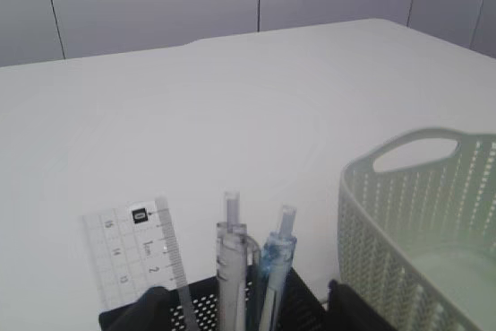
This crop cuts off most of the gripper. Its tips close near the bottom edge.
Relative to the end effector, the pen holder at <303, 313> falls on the right.
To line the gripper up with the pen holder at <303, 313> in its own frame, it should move 2.0 cm right and 2.4 cm down.
